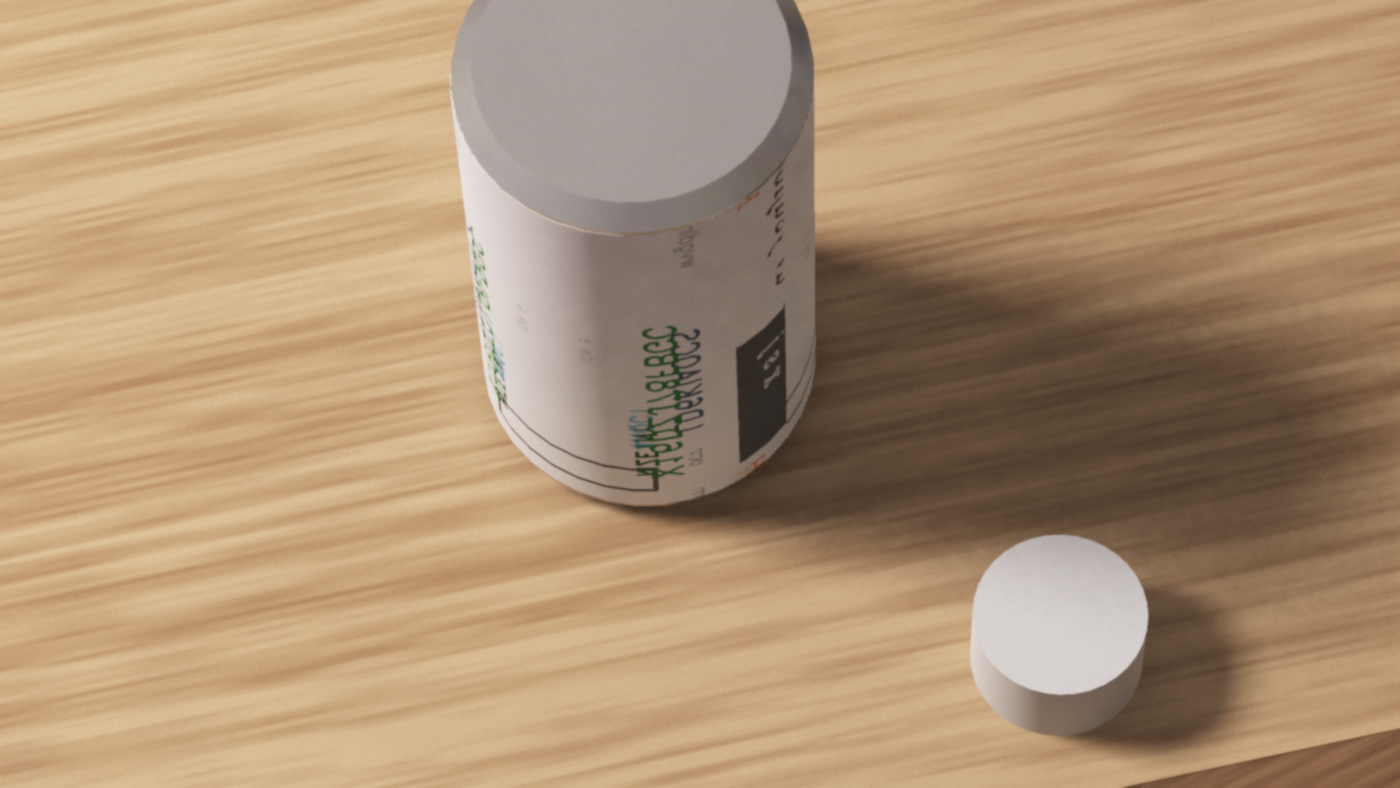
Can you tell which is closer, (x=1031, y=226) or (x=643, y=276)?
(x=643, y=276)

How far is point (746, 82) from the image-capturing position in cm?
101.6

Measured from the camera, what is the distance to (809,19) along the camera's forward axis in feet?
3.814

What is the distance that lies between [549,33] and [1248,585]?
7.41 inches

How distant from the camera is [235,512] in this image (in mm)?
1115

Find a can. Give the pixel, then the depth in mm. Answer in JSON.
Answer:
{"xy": [640, 234], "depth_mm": 1008}

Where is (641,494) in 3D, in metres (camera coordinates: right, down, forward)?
(-0.011, 0.020, 1.104)

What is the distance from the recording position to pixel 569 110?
1014 mm

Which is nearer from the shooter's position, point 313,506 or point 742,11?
point 742,11

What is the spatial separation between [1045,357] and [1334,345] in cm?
5.8

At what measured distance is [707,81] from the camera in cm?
101.6

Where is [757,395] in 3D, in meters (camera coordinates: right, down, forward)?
(0.011, 0.000, 1.084)

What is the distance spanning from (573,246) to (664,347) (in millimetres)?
41

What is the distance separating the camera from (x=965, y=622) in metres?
1.101

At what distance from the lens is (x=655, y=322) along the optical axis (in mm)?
1039

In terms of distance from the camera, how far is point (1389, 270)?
113.4cm

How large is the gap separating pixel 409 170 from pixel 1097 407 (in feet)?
0.489

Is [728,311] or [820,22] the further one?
[820,22]
